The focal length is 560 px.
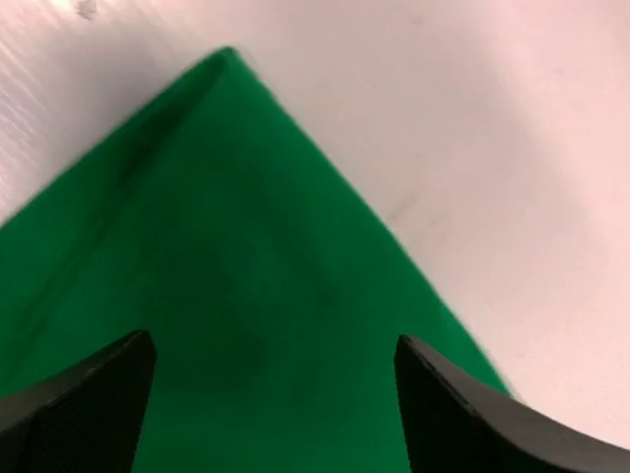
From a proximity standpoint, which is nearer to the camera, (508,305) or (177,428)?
(177,428)

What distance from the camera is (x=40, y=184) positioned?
6.55 inches

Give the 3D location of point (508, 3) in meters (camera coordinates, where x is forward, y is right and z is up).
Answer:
(0.207, 0.070, 0.083)

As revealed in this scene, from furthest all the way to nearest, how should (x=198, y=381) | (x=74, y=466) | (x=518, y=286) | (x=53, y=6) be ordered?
(x=518, y=286), (x=198, y=381), (x=53, y=6), (x=74, y=466)

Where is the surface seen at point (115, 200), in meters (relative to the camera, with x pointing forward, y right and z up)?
(0.175, -0.064, 0.011)

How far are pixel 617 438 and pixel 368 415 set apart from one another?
0.540 feet

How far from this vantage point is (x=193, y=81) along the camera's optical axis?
0.174 m

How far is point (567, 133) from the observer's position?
23.2 cm

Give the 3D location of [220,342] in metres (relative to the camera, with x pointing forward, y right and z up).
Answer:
(0.200, -0.035, -0.039)

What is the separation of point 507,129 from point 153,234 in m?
0.140

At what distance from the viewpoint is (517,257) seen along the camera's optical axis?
0.240 m

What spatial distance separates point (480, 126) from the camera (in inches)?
8.52

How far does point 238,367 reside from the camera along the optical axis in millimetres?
206

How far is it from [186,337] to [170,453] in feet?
0.161

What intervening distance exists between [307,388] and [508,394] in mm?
105

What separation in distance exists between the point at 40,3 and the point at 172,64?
0.039 m

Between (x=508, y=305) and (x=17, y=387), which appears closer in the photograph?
(x=17, y=387)

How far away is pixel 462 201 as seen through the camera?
8.76 inches

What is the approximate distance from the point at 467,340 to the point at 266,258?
0.102 meters

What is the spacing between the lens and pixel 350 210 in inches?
8.02

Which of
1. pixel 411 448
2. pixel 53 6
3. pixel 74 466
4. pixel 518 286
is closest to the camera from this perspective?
pixel 74 466

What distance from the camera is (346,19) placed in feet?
0.614
